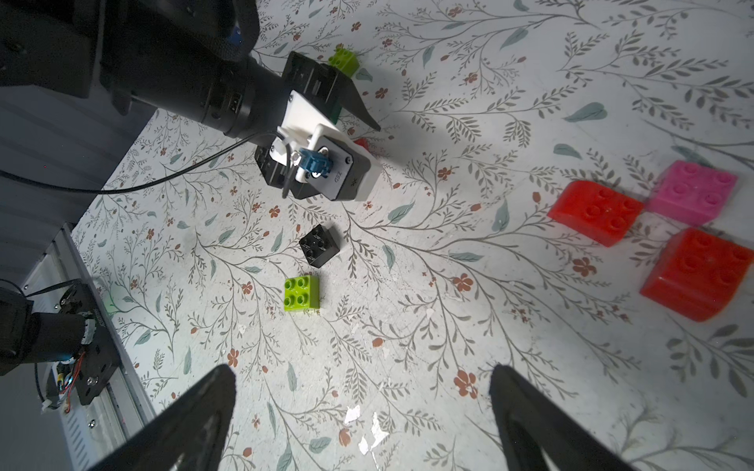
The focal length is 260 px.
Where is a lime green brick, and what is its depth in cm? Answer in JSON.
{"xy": [302, 287], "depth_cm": 27.4}
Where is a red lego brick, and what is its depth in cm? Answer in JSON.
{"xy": [598, 211], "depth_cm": 19.7}
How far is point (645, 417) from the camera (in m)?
0.172
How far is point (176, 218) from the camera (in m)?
0.425
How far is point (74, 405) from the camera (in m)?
0.376
